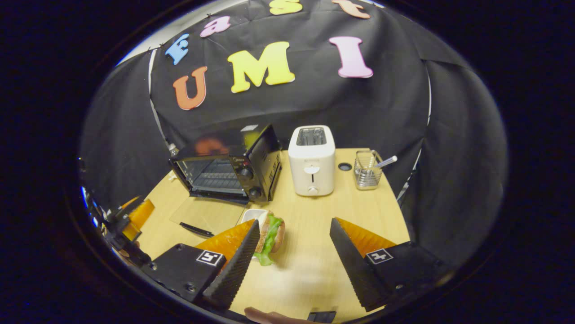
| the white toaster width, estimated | 0.12 m. |
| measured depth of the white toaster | 0.36 m. |
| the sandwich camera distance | 0.23 m. |
